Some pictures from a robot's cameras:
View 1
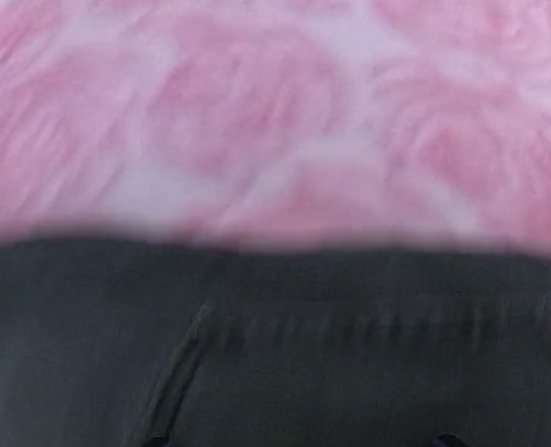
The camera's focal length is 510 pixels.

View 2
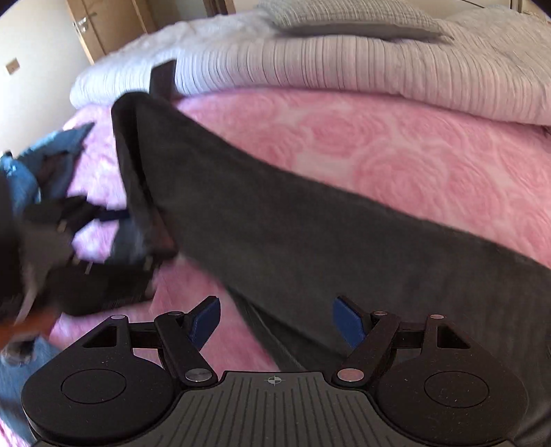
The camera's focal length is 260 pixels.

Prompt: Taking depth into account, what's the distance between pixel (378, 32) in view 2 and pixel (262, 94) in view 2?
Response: 31.9 centimeters

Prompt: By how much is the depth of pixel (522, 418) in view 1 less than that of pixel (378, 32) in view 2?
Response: 32.6 centimeters

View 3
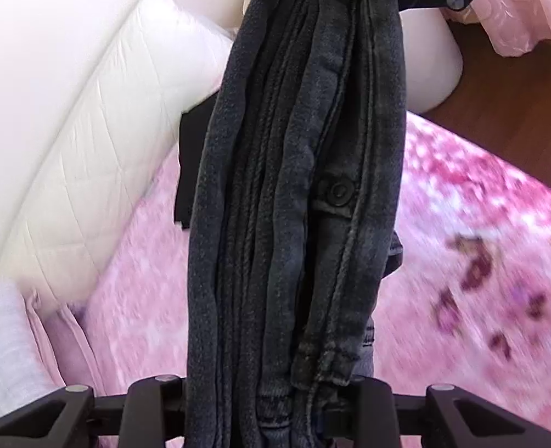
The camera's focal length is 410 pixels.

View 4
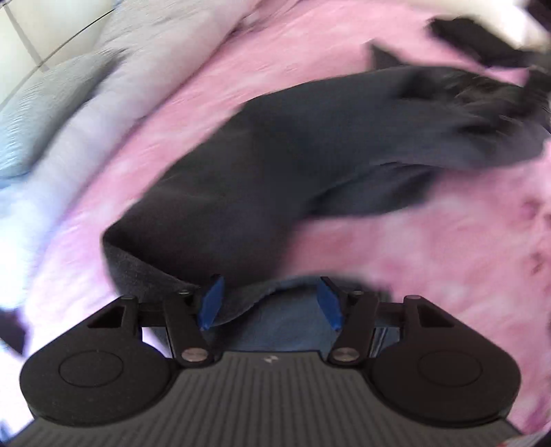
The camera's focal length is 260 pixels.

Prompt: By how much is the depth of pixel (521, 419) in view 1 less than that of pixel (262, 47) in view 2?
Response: 35.2 centimeters

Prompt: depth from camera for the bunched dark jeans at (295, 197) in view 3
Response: 9.3 centimeters

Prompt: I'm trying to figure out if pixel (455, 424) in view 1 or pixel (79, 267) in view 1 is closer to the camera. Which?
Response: Pixel (455, 424) in view 1

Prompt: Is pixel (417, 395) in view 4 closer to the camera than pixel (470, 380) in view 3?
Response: Yes

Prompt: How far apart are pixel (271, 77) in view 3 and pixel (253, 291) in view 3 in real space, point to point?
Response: 5.1 centimeters

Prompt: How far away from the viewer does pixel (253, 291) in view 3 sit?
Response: 9.5 centimeters

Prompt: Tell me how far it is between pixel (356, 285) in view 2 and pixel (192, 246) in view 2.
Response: 17.0 centimeters

